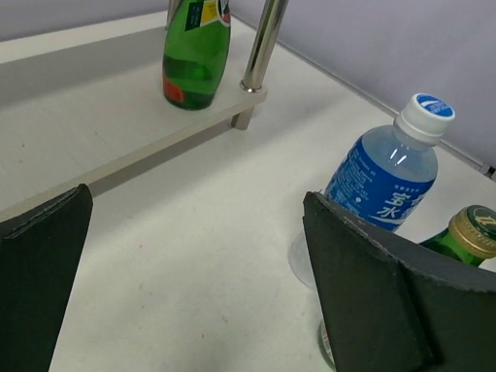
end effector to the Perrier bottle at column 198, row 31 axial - 24.1 cm
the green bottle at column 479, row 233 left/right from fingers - right: 15.2 cm
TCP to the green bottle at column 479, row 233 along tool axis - 1.8 cm
